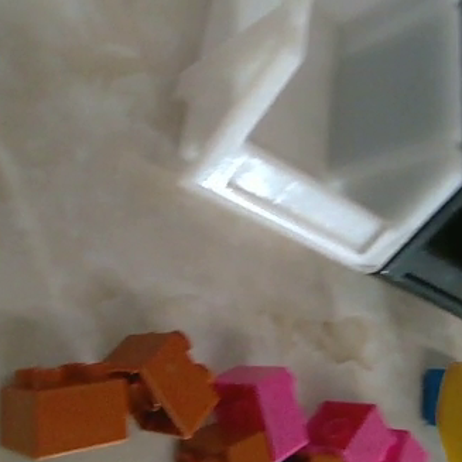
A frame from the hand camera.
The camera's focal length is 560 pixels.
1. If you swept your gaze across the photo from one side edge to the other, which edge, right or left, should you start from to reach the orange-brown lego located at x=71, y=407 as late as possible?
right
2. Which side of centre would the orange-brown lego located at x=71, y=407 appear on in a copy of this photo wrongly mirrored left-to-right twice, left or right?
left
